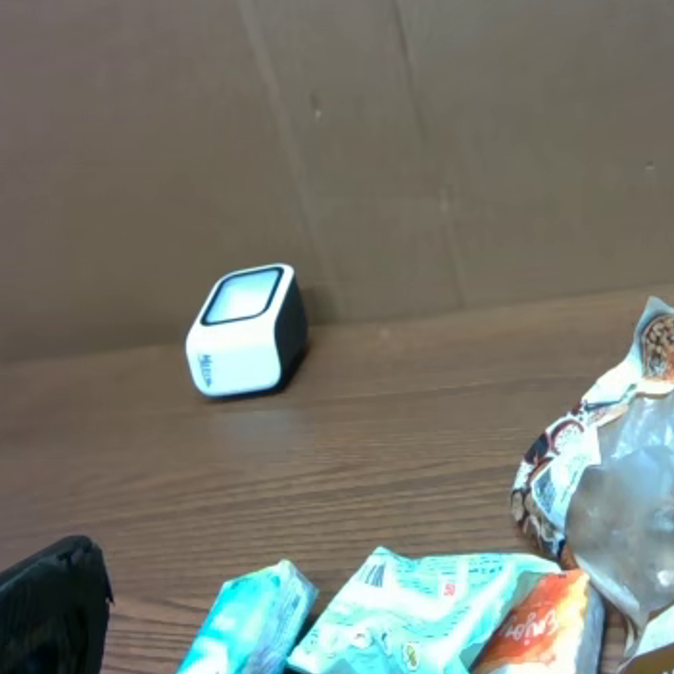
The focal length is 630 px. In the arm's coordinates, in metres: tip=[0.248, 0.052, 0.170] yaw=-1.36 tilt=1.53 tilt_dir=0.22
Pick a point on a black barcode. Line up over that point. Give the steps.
Black barcode: at (371, 573)
Going straight down, the gripper lands: below the image
Gap right in the image ≈ -0.070 m
Gap up in the image ≈ 0.163 m
Image right, in the arm's axes = (cos(yaw), sin(yaw)) = (cos(-1.36), sin(-1.36)) = (0.209, -0.978)
Image up, in the arm's axes = (-sin(yaw), cos(yaw)) = (0.978, 0.209)
Move = gap right × image right + gap up × image up = -0.070 × (0.209, -0.978) + 0.163 × (0.978, 0.209) = (0.145, 0.103) m
Goal = tip + move = (0.248, 0.052) + (0.145, 0.103) = (0.393, 0.155) m
Length of the move = √(0.145² + 0.103²) = 0.178 m
Already lined up (within 0.02 m)? 0.178 ≥ 0.02, so no
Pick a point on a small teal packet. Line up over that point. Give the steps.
Small teal packet: at (265, 601)
Going straight down, the gripper lands: below the image
Gap right in the image ≈ -0.116 m
Gap up in the image ≈ 0.140 m
Image right, in the arm's axes = (cos(yaw), sin(yaw)) = (cos(-1.36), sin(-1.36)) = (0.209, -0.978)
Image up, in the arm's axes = (-sin(yaw), cos(yaw)) = (0.978, 0.209)
Move = gap right × image right + gap up × image up = -0.116 × (0.209, -0.978) + 0.140 × (0.978, 0.209) = (0.113, 0.143) m
Goal = tip + move = (0.248, 0.052) + (0.113, 0.143) = (0.361, 0.195) m
Length of the move = √(0.113² + 0.143²) = 0.182 m
Already lined up (within 0.02 m)? 0.182 ≥ 0.02, so no
